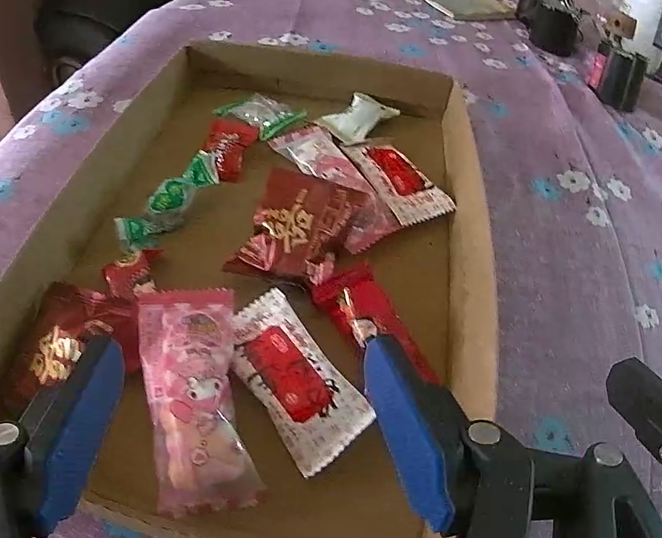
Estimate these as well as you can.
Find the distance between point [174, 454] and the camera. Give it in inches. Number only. 6.0
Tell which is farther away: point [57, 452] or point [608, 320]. point [608, 320]
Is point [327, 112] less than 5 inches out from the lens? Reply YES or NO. NO
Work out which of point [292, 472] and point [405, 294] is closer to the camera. point [292, 472]
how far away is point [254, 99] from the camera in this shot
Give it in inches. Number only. 11.6
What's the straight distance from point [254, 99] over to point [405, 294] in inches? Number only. 6.7
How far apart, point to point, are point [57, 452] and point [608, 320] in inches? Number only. 10.5
